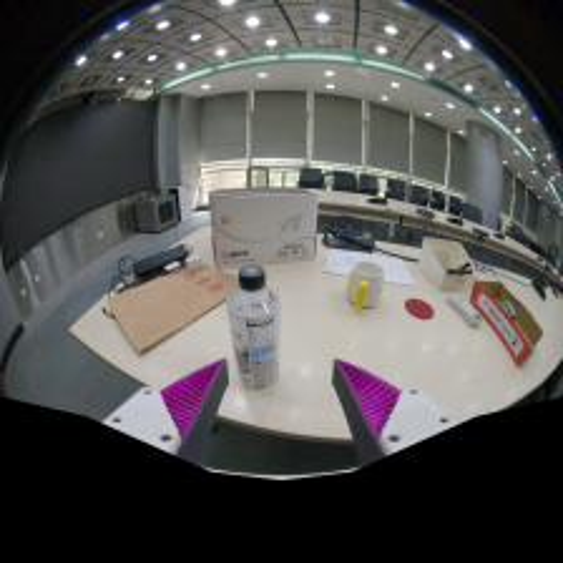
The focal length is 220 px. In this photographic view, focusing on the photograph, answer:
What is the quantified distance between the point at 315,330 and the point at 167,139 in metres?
5.034

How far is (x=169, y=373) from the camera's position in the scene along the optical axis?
321 millimetres

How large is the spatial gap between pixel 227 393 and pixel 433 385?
1.178 ft

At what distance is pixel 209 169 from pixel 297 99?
2840 millimetres

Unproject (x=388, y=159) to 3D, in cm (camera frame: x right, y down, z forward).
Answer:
(270.1, -309.2, 451.4)

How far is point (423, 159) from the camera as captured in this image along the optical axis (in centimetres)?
433.0

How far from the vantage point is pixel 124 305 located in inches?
17.97

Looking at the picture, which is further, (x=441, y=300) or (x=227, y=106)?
(x=227, y=106)

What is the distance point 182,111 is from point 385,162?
198.11 inches

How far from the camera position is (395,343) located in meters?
0.396

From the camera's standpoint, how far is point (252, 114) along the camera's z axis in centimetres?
410.5

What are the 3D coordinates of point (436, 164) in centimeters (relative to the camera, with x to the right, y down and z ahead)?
(430.5, -325.1, 432.0)

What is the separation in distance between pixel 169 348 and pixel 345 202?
1.908 meters

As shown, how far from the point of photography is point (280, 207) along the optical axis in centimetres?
60.6

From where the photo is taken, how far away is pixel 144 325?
405 mm

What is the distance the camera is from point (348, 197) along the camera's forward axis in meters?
2.204

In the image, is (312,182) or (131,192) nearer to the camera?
(131,192)

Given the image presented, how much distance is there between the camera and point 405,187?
470.0 cm

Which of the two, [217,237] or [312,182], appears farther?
[312,182]

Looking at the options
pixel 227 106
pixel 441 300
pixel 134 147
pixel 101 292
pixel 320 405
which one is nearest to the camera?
pixel 320 405

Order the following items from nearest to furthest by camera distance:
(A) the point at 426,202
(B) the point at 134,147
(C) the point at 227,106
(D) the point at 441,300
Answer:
(D) the point at 441,300 → (B) the point at 134,147 → (C) the point at 227,106 → (A) the point at 426,202

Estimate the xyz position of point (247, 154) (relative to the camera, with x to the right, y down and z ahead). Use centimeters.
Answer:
(-85.3, -304.1, 464.5)

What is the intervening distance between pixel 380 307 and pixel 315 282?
191 millimetres
